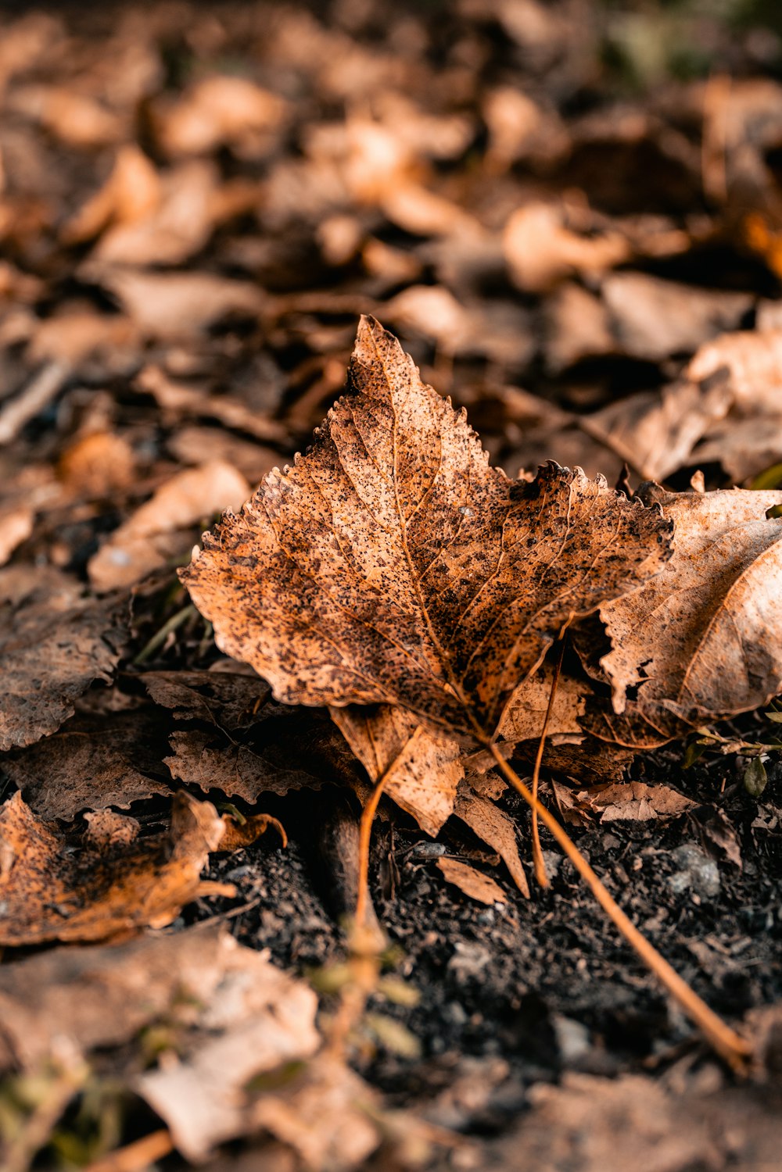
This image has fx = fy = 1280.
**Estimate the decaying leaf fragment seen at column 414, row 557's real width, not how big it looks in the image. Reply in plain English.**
I'd say 2.5 in.

